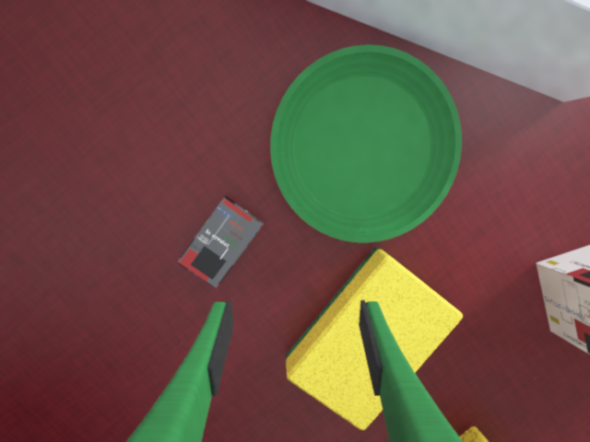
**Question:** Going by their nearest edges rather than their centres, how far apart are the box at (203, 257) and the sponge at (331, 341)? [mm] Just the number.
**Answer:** 74

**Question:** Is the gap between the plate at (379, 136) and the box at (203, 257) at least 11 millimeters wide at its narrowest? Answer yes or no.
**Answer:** yes

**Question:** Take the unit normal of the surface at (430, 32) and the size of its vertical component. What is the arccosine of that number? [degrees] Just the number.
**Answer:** 90

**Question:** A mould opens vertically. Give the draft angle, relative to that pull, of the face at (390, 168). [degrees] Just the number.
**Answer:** 90

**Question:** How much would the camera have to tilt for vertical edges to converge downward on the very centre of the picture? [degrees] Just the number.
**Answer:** 10

